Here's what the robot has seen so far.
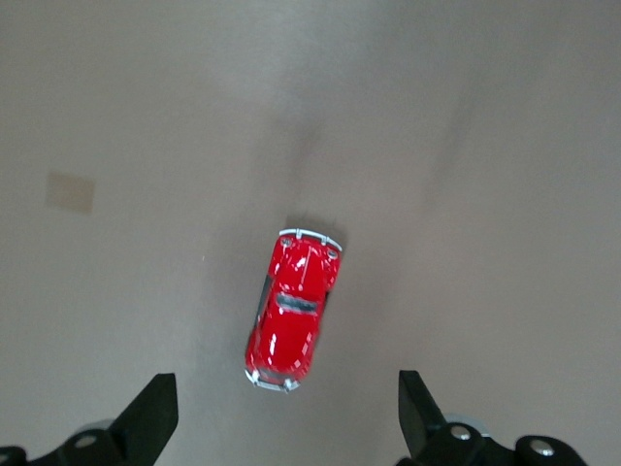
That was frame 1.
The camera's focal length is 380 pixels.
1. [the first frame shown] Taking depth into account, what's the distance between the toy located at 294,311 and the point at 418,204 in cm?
About 11cm
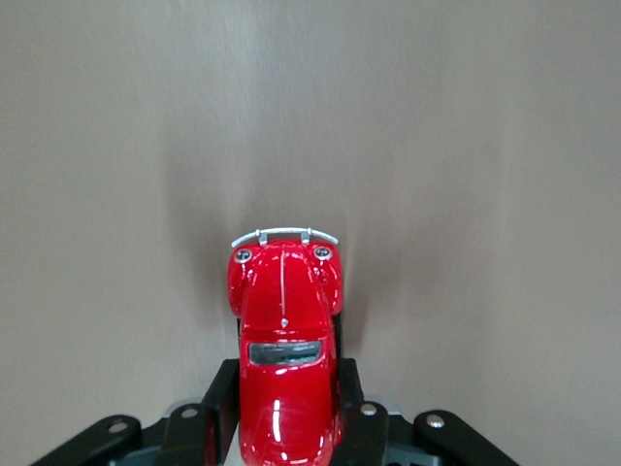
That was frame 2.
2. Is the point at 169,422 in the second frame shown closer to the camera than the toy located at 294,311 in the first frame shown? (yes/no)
Yes
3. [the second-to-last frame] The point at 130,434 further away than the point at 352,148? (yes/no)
No
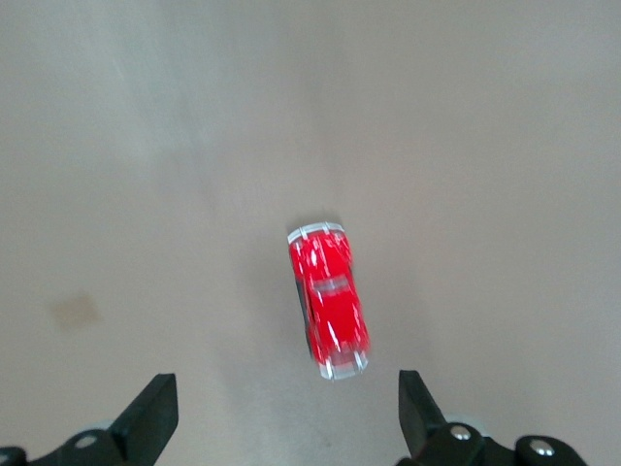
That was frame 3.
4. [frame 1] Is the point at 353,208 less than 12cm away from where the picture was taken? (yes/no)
No
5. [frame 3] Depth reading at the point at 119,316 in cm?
About 27cm
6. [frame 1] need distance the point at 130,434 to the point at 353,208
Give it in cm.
About 18cm
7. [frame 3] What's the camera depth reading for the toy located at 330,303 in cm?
About 27cm
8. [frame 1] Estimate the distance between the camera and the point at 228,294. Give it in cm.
About 26cm
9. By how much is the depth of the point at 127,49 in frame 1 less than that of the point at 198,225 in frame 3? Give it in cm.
5cm
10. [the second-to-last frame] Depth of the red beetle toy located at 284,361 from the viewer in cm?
About 13cm
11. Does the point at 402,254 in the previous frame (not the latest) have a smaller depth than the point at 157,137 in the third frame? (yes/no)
Yes
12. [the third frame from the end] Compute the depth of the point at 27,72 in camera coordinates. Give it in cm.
About 22cm
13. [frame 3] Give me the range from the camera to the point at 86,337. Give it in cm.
About 27cm
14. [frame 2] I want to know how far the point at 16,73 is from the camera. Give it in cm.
About 14cm
